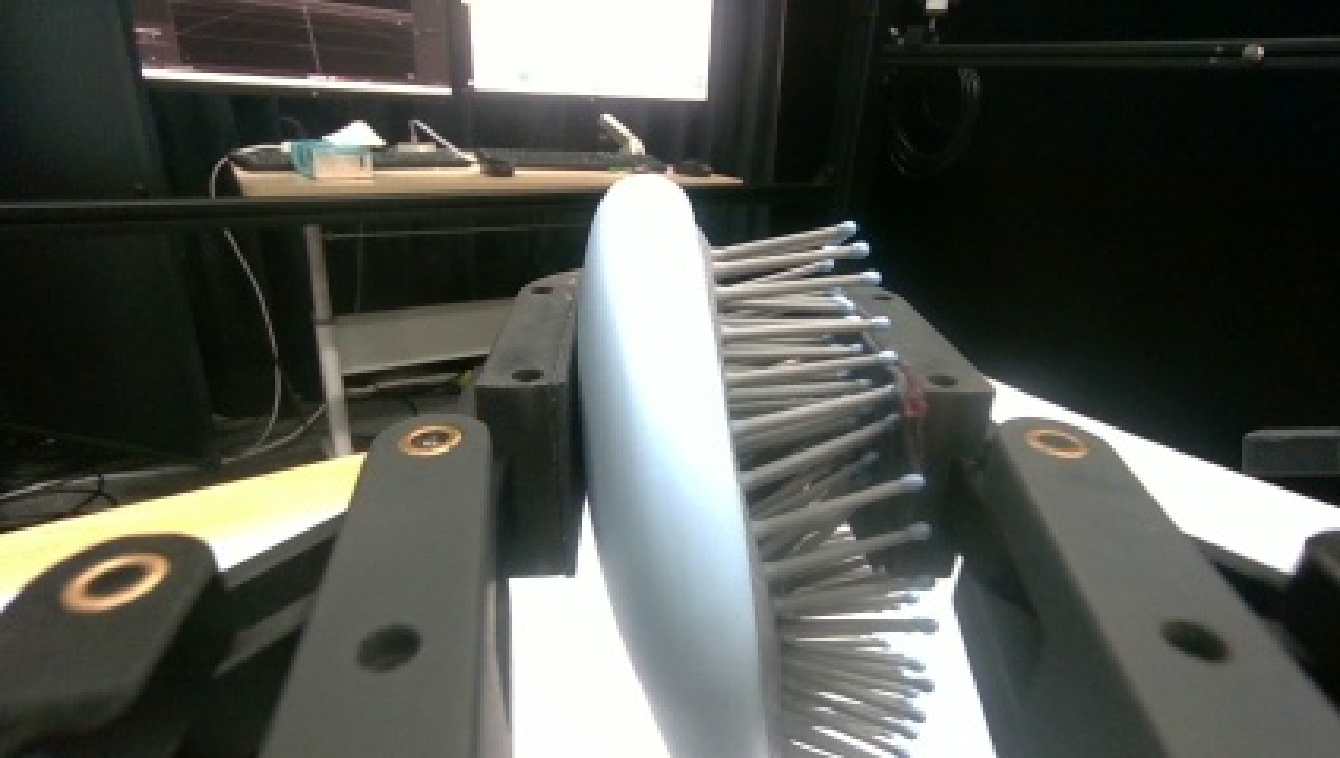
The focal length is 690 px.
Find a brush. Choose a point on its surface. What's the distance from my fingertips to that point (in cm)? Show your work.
Where the fingertips would meet: pixel (701, 350), depth ≈ 10.8 cm
Brush: pixel (690, 405), depth ≈ 8.1 cm
Ahead = object depth - fingertip depth = 8.1 - 10.8 = -2.7 cm
Right of the fingertips ≈ -0.2 cm
Down from the fingertips ≈ 0.8 cm
Total distance = sqrt(ahead^2 + right^2 + down^2) = sqrt((-2.7)^2 + (-0.2)^2 + 0.8^2) = 2.8 cm
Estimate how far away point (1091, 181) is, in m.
1.221
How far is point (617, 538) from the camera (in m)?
0.081
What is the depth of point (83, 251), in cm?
129.5
